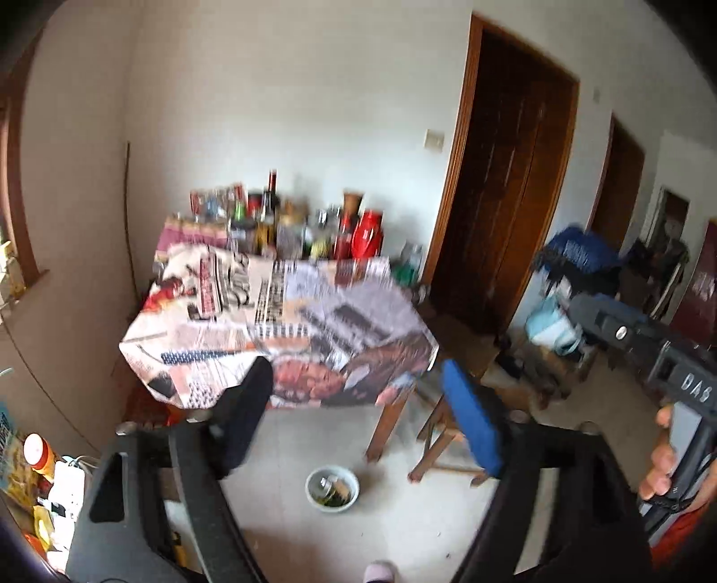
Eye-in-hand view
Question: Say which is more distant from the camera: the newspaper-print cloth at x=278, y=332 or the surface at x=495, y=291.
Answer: It would be the surface at x=495, y=291.

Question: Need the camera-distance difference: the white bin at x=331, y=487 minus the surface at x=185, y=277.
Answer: It's 116 mm farther away.

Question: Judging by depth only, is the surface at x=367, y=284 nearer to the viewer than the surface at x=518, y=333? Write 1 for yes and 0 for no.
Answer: 1

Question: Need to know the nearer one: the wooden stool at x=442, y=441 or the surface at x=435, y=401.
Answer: The wooden stool at x=442, y=441 is nearer.

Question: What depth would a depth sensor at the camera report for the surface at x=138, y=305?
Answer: Roughly 1105 mm from the viewpoint.

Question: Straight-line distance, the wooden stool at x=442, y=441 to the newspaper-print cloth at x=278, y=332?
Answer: Best guess: 634 mm.

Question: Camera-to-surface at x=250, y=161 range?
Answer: About 1018 mm from the camera.

